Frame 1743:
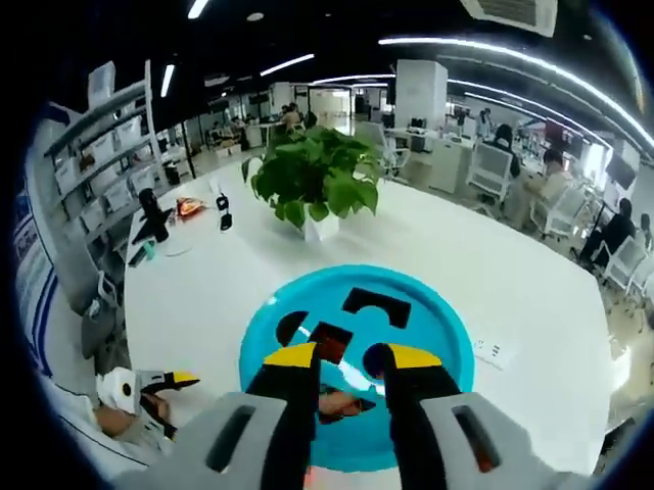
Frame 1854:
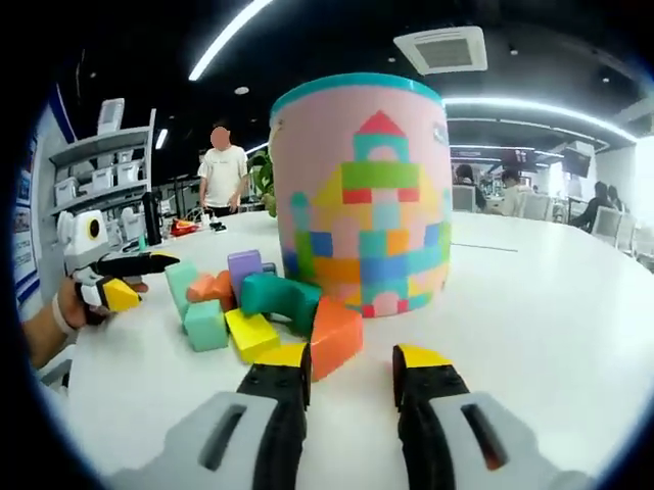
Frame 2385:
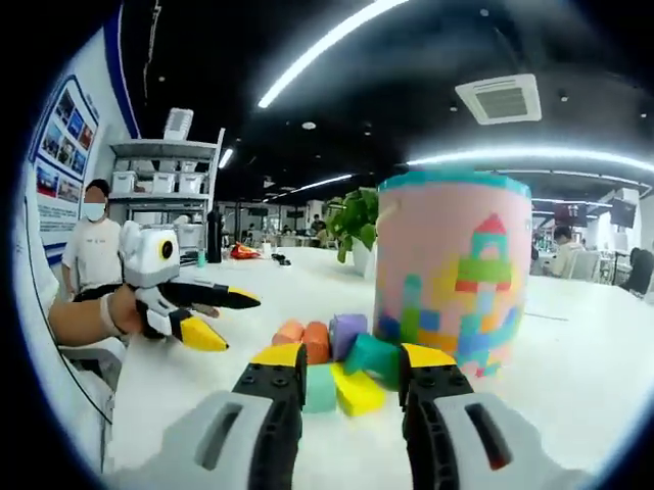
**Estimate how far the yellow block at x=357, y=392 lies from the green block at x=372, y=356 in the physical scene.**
3.4 cm

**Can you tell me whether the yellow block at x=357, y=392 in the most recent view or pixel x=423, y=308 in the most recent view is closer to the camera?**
The yellow block at x=357, y=392 in the most recent view

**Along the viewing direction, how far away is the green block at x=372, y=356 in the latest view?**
16.6 cm

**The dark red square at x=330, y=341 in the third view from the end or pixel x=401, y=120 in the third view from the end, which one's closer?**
The dark red square at x=330, y=341 in the third view from the end

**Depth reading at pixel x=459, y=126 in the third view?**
253.0 cm

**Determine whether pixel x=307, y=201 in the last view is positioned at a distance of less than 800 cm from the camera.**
Yep

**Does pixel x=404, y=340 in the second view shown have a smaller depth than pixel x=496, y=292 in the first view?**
Yep

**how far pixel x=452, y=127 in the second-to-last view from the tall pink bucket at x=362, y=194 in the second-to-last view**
601.2 cm

